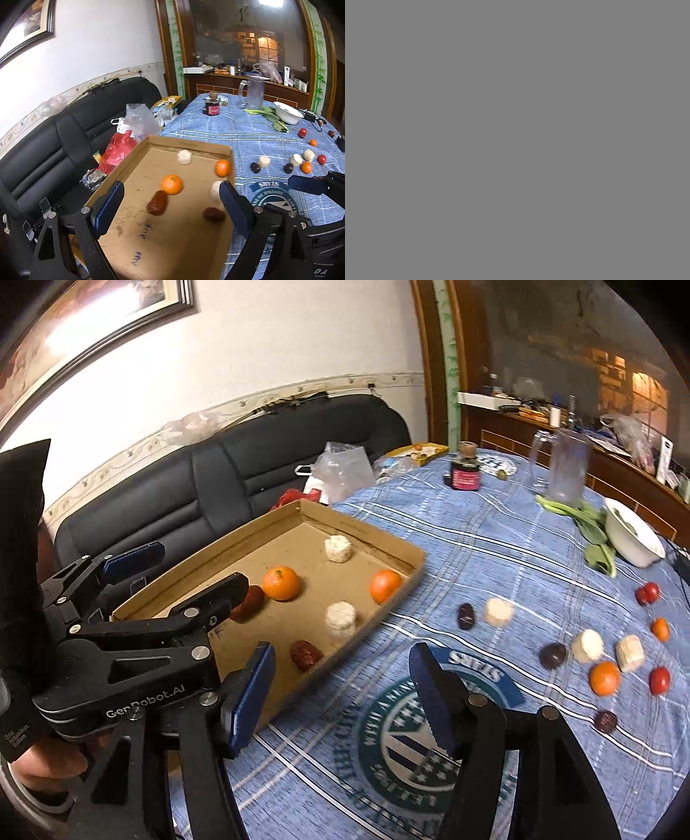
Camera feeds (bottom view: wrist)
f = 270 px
Question: Is the dark red date located at x=253, y=603 farther from the camera than the blue cloth located at x=474, y=547? (yes/no)
Answer: No

Question: Is the point at x=434, y=441 farther from the camera than the point at x=251, y=601? (yes/no)
Answer: Yes

Question: Is the point at x=174, y=610 farther from the camera than the point at x=291, y=632? (yes/no)
Answer: No

